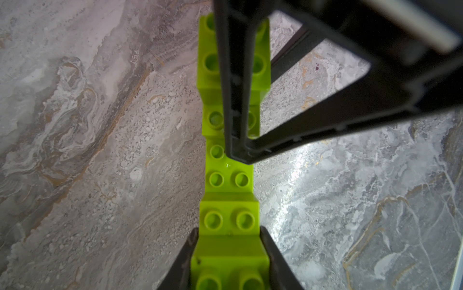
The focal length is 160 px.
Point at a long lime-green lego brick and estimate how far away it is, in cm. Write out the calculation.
Pixel: (230, 262)
Endpoints: (190, 262), (269, 262)
Size in the image = 269 - 190 = 79 px
Real size ~ 3.1 cm
Distance = focal length * real size / size in the image = 160 * 3.1 / 79 = 6.3 cm
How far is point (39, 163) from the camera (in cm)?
13.3
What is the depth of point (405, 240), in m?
0.154
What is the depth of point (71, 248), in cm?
13.0
